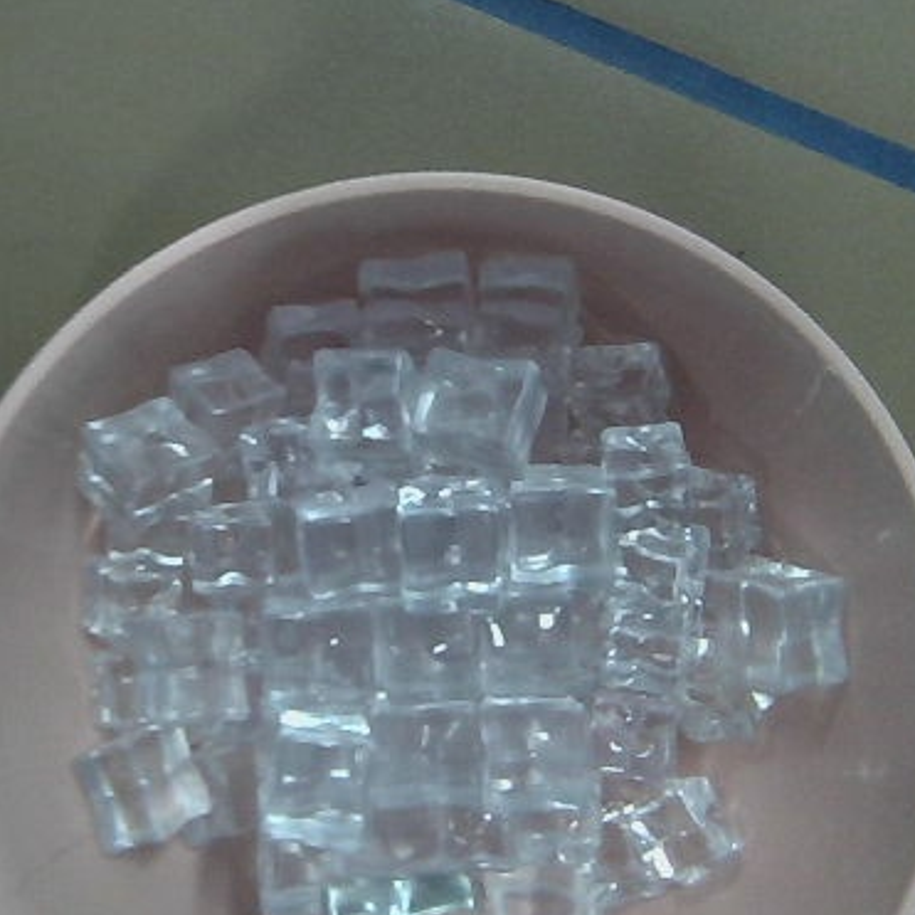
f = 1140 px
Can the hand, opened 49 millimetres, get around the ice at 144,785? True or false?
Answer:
True
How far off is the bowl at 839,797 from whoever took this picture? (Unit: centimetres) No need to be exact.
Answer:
~24 centimetres
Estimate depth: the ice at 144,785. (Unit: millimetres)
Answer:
~268 millimetres
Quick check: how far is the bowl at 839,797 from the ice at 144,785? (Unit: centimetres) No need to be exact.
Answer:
~15 centimetres
